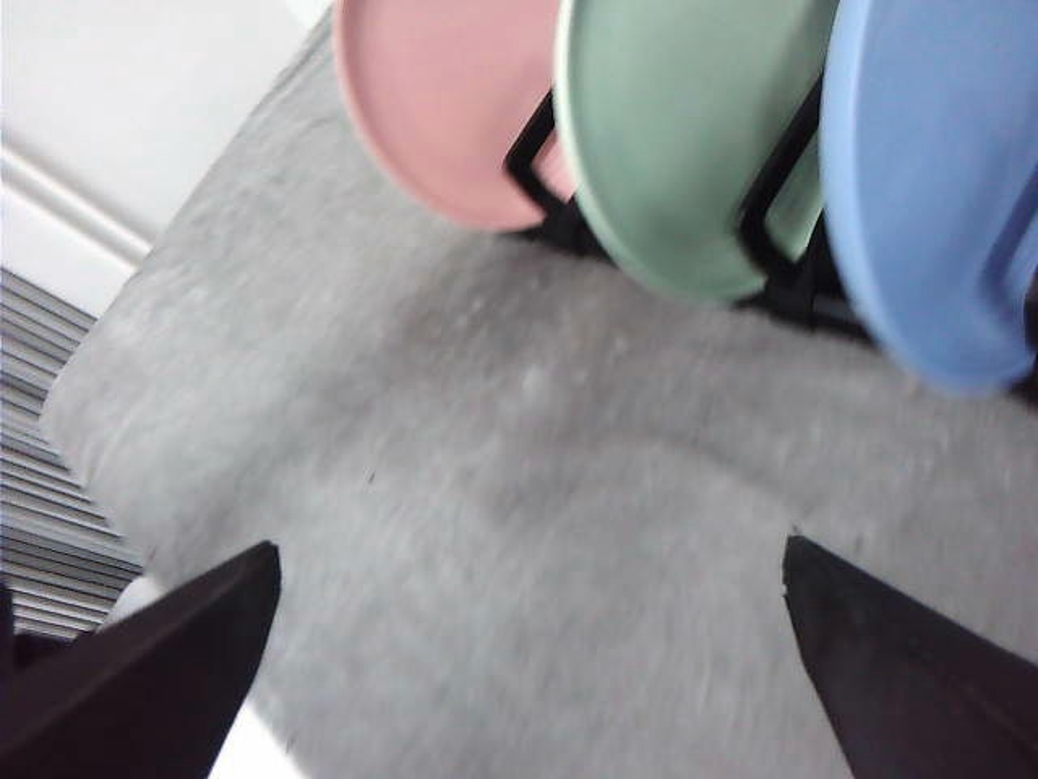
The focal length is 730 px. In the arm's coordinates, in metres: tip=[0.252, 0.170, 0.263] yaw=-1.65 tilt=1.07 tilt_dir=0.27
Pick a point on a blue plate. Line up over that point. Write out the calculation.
Blue plate: at (931, 81)
Going straight down, the gripper lands at: (841, 749)
Error right in the image ≈ 0.101 m
Error up in the image ≈ 0.195 m
Image right, in the arm's axes = (cos(yaw), sin(yaw)) = (cos(-1.65), sin(-1.65)) = (-0.079, -0.997)
Image up, in the arm's axes = (-sin(yaw), cos(yaw)) = (0.997, -0.079)
Move = error right × image right + error up × image up = 0.101 × (-0.079, -0.997) + 0.195 × (0.997, -0.079) = (0.186, -0.116) m
Goal = tip + move = (0.252, 0.170) + (0.186, -0.116) = (0.438, 0.054) m
Distance to move = √(0.186² + (-0.116)²) = 0.219 m
Already lined up (within 0.02 m)? 0.219 ≥ 0.02, so no
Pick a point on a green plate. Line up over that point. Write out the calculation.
Green plate: at (678, 93)
Going straight down, the gripper lands at: (841, 749)
Error right in the image ≈ 0.010 m (as if seen from straight overhead; perspective puts the point's pixel left of the landing spot)
Error up in the image ≈ 0.263 m
Image right, in the arm's axes = (cos(yaw), sin(yaw)) = (cos(-1.65), sin(-1.65)) = (-0.079, -0.997)
Image up, in the arm's axes = (-sin(yaw), cos(yaw)) = (0.997, -0.079)
Move = error right × image right + error up × image up = 0.010 × (-0.079, -0.997) + 0.263 × (0.997, -0.079) = (0.261, -0.031) m
Goal = tip + move = (0.252, 0.170) + (0.261, -0.031) = (0.513, 0.139) m
Distance to move = √(0.261² + (-0.031)²) = 0.263 m
Already lined up (within 0.02 m)? 0.263 ≥ 0.02, so no
